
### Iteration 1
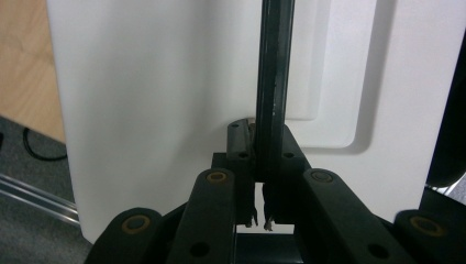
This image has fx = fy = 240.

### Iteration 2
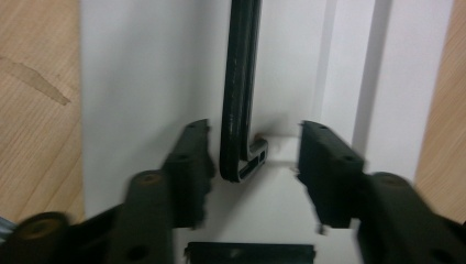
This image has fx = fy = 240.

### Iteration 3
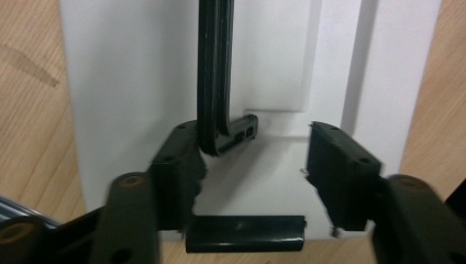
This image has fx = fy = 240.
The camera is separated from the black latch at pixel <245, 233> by 13 cm.
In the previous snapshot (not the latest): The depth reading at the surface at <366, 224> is 7 cm.
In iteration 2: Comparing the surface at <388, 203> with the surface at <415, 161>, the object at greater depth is the surface at <415, 161>.
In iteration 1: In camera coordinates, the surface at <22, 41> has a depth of 25 cm.
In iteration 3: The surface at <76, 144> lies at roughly 12 cm from the camera.
